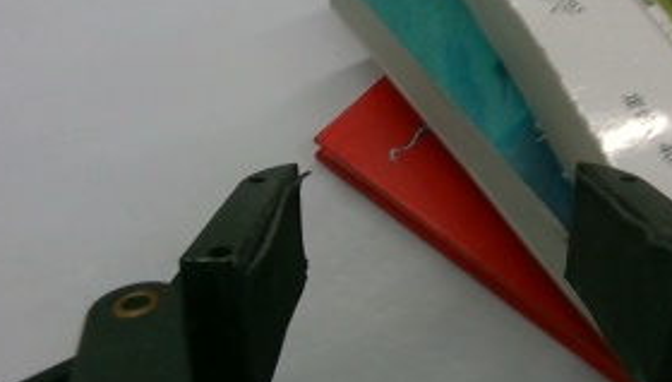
What's the z-distance of pixel (618, 10) from the camera?
(A) 7.9 inches (B) 14.8 inches (C) 2.2 inches (D) 4.2 inches
Answer: D
depth from camera for pixel (332, 210)
(A) 3.9 inches (B) 6.6 inches
Answer: B
Can you see whether pixel (625, 46) or pixel (512, 56) is farther from the camera?
(A) pixel (512, 56) (B) pixel (625, 46)
Answer: A
Pixel (97, 90) or pixel (418, 18): which one is nearer the camera?
(A) pixel (97, 90) (B) pixel (418, 18)
Answer: B
Find the distance between pixel (327, 78) and the camera.
(A) 7.7 inches (B) 3.8 inches (C) 1.8 inches (D) 0.9 inches
Answer: A
